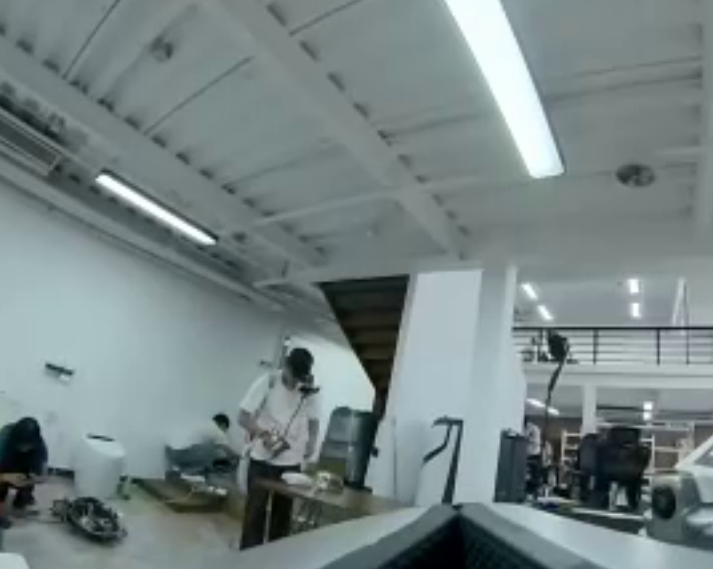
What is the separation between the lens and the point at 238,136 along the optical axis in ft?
9.698

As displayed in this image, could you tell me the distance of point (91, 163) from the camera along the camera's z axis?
3658mm

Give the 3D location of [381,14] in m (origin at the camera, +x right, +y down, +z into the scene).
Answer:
(0.068, -1.289, 1.752)

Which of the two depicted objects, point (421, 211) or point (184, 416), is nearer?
point (421, 211)

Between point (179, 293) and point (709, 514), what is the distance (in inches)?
211.81

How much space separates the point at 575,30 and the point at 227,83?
6.597 feet

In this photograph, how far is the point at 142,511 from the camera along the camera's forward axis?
135.39 inches

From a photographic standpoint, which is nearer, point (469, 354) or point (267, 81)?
point (267, 81)

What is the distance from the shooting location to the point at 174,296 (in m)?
4.921

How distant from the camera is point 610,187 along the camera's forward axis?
7.697ft

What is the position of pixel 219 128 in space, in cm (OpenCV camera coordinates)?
(-102.3, -112.8, 290.5)

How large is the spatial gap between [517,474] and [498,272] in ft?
6.714

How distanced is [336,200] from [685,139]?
252.6cm

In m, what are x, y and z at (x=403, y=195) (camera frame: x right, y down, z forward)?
(0.315, -0.634, 2.815)

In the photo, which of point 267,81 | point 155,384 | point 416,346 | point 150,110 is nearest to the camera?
point 267,81

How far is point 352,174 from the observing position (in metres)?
3.066

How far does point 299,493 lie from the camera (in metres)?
2.281

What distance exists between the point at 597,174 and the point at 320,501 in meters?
2.696

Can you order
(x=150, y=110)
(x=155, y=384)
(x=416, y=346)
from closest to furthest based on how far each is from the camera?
(x=150, y=110)
(x=416, y=346)
(x=155, y=384)

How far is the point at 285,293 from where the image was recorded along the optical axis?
5.413 metres

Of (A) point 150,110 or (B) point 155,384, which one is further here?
(B) point 155,384

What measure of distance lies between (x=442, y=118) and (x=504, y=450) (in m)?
2.853

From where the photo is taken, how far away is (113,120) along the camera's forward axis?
116.43 inches
